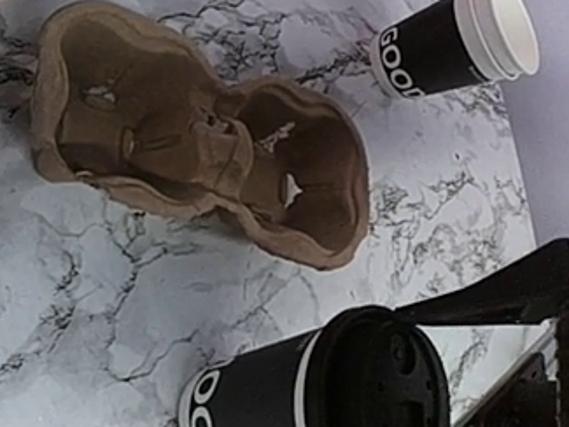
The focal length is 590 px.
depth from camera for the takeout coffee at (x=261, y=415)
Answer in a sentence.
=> The range from the camera to the takeout coffee at (x=261, y=415) is 247 millimeters.
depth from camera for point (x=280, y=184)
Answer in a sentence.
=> The range from the camera to point (x=280, y=184) is 375 millimeters.
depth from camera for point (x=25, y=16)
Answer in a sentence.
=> The range from the camera to point (x=25, y=16) is 269 millimeters.
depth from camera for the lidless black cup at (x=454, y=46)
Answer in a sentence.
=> The range from the camera to the lidless black cup at (x=454, y=46) is 431 millimeters.
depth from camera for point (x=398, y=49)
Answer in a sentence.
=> The range from the camera to point (x=398, y=49) is 469 millimeters.
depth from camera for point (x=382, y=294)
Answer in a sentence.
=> The range from the camera to point (x=382, y=294) is 448 millimeters.
